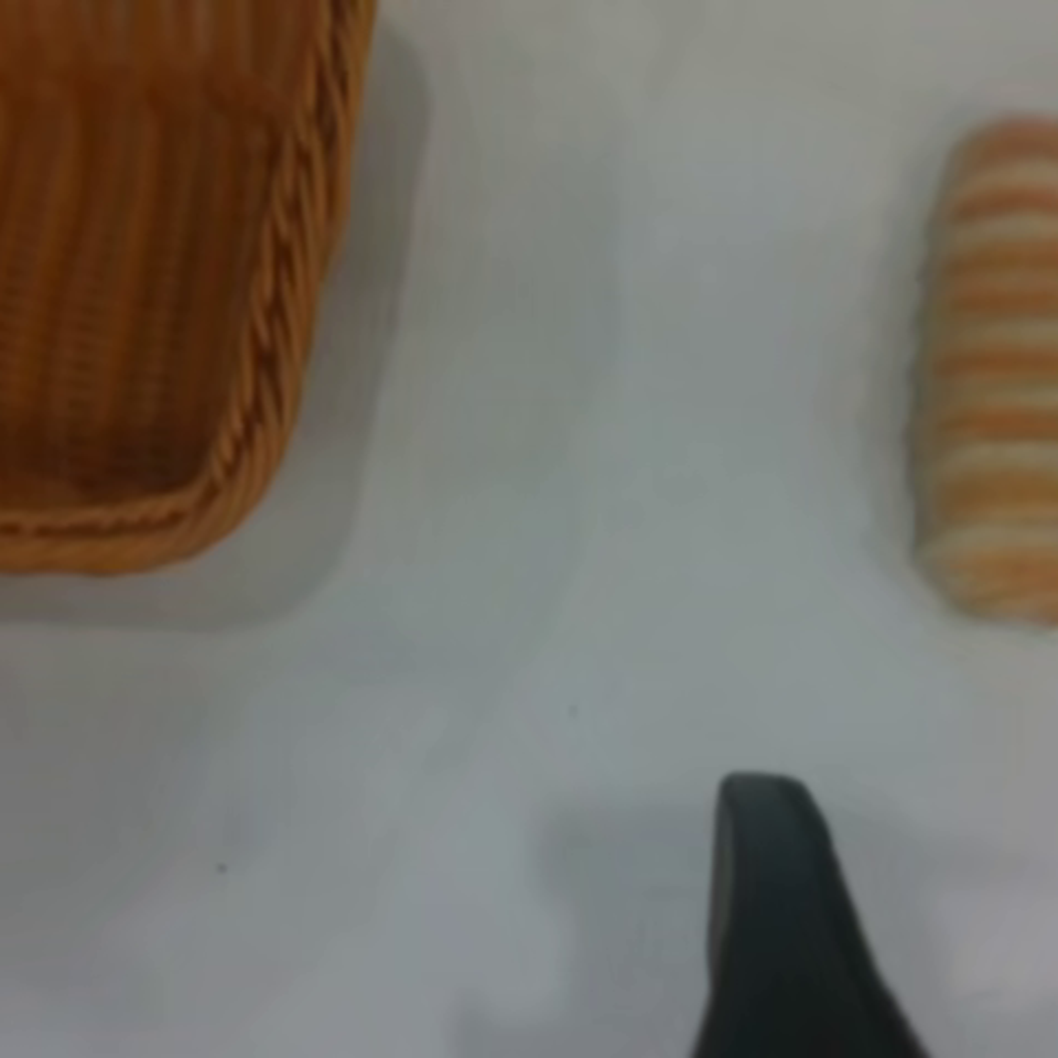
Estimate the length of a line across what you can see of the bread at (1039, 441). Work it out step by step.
Actual size ~ 14.0 cm
Edges: (1039, 120), (1039, 622)
Size in pixels = 622 - 120 = 502 px
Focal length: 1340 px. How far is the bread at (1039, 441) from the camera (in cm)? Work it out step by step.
Distance from the camera = focal length * actual size / size in pixels = 1340 * 14.0 / 502 = 37.4 cm
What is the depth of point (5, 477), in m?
0.38
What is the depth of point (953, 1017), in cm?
34.7
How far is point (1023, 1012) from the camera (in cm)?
34.7
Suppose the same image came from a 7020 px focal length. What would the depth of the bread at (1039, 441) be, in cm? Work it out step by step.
Distance from the camera = focal length * actual size / size in pixels = 7020 * 14.0 / 502 = 195.8 cm
